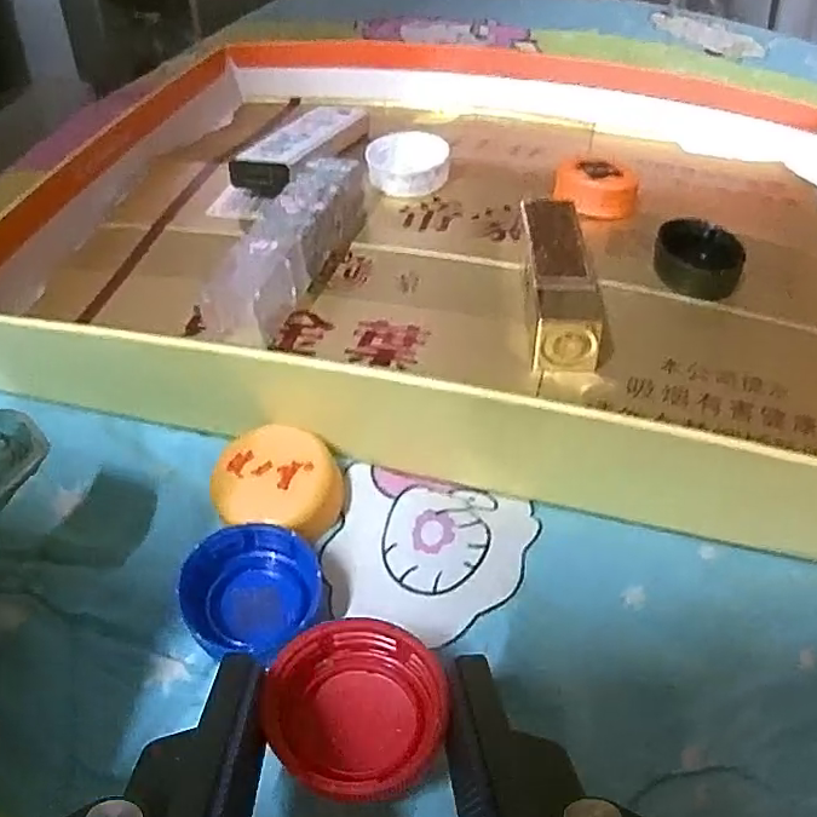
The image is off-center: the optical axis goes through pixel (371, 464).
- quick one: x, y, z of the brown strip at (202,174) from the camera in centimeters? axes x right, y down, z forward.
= (-6.5, -12.5, 28.3)
